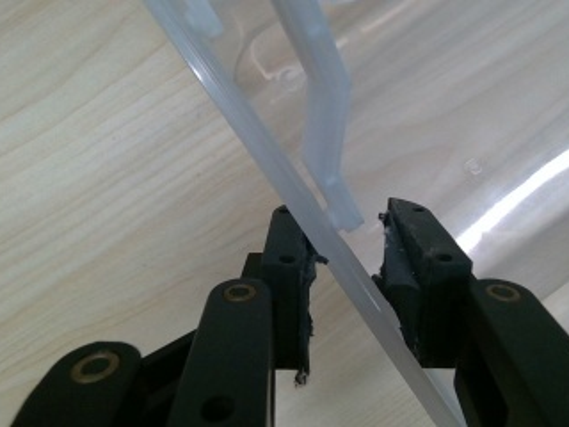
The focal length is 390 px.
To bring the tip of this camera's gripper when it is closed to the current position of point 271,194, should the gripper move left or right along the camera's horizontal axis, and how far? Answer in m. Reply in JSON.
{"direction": "left", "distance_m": 0.024}

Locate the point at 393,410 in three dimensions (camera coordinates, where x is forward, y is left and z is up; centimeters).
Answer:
(16.9, -4.9, -8.8)

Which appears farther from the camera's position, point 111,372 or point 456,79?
point 456,79

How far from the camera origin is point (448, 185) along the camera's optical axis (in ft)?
0.566

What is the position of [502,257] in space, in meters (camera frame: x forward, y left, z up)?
(0.169, -0.100, -0.020)

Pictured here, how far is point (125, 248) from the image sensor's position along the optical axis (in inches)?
7.11

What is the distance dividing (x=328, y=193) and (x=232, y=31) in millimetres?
88

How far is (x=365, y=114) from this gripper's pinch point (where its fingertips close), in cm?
8.5

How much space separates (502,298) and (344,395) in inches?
4.83

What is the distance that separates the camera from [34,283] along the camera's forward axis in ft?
0.599

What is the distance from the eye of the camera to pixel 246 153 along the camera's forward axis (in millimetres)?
179

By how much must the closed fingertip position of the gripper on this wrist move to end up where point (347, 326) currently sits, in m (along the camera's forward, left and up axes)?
(0.060, -0.010, -0.043)

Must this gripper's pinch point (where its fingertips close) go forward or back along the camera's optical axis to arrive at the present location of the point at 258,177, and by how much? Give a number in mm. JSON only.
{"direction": "forward", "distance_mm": 66}

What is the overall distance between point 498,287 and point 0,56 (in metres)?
0.226

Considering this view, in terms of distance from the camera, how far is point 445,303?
75 mm

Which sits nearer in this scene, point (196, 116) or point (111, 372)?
point (111, 372)

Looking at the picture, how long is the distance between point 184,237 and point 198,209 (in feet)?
0.047

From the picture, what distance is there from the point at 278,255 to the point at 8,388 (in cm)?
17.1

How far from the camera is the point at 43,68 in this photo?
187 mm

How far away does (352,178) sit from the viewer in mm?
175

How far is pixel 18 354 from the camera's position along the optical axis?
18.2 cm

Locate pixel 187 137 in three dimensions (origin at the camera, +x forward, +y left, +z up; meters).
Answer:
(0.181, 0.044, 0.035)

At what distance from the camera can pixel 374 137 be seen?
0.576 feet

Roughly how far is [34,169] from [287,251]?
155 mm
